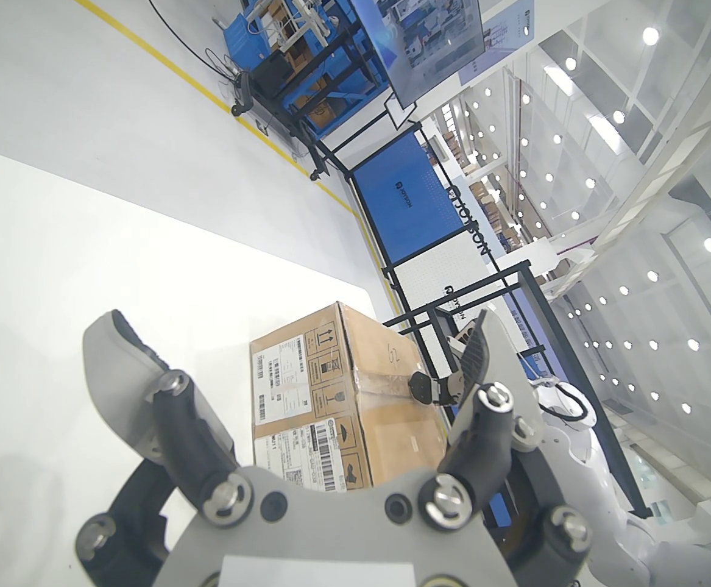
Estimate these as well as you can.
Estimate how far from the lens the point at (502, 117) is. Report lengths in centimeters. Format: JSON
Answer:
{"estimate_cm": 486}
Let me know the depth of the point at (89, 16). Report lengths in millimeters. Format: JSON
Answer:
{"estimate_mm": 1231}
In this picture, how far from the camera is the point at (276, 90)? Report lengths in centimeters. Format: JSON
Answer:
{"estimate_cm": 234}
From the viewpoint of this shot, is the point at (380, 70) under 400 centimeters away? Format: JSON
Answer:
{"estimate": true}
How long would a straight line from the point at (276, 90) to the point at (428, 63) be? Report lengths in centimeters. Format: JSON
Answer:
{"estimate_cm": 130}
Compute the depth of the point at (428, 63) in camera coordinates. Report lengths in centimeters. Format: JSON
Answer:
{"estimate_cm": 247}
